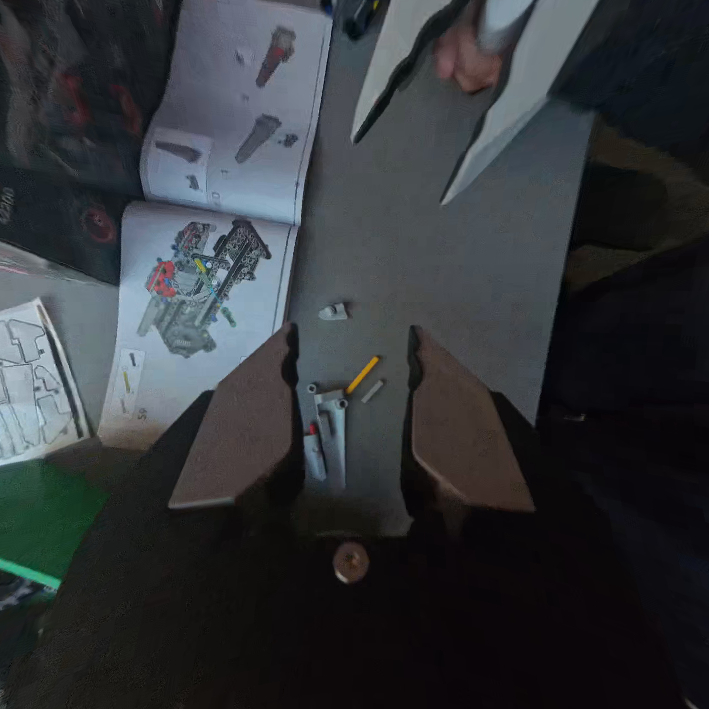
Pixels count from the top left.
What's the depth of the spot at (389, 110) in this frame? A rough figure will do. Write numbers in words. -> twenty-six centimetres
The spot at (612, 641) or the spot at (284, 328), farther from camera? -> the spot at (284, 328)
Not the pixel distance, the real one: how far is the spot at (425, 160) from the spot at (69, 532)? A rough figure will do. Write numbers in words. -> thirty-seven centimetres
